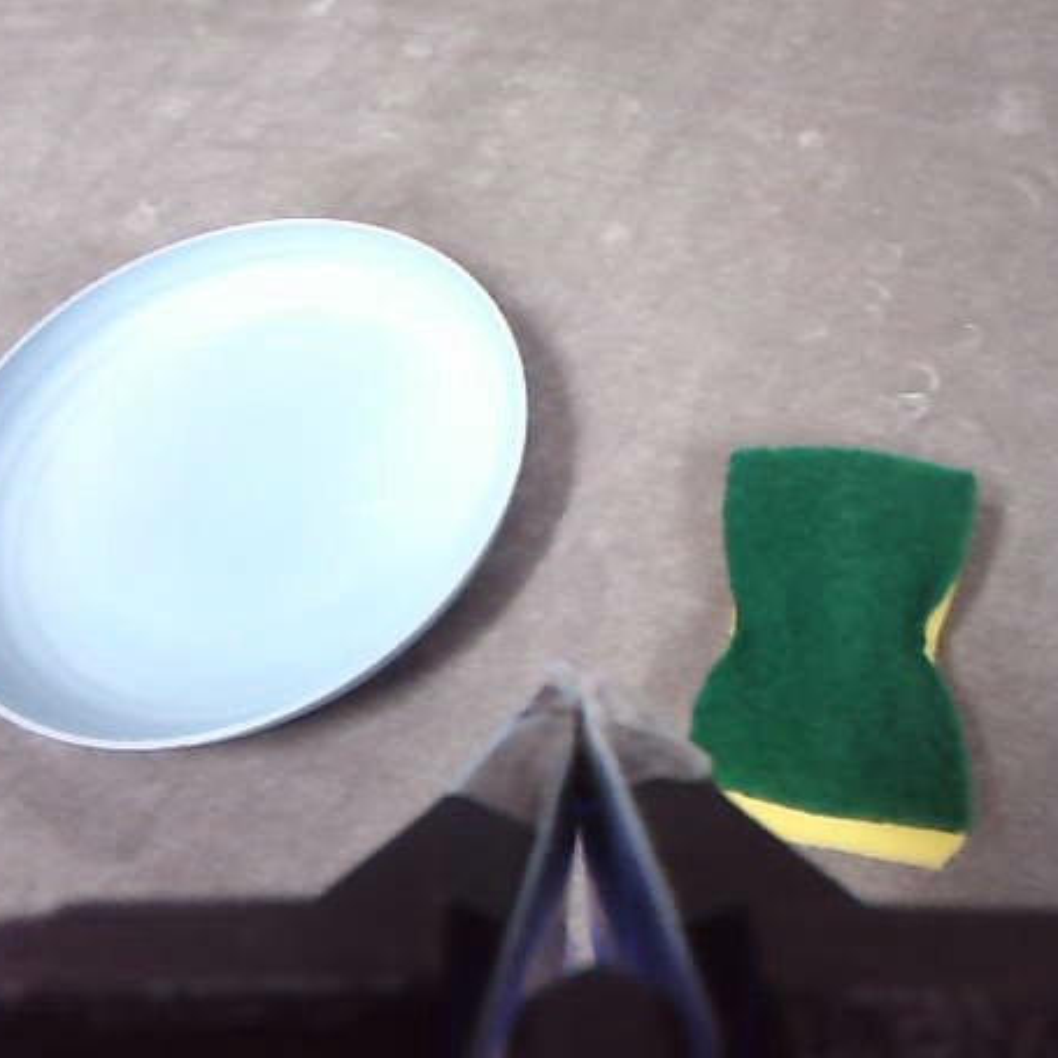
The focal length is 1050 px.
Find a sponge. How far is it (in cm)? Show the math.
Position in the image: (828, 726)
Edge pixels: (831, 848), (837, 450)
Apparent span = sqrt((837 - 831)**2 + (848 - 450)**2) = 398 px
Real span ~ 10.3 cm
Distance = focal length * real span / apparent span = 1050 * 10.3 / 398 = 27.2 cm
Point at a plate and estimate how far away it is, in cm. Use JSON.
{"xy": [229, 477], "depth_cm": 35.3}
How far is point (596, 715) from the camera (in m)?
0.116
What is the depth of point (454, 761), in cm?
29.6
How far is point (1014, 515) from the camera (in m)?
0.310
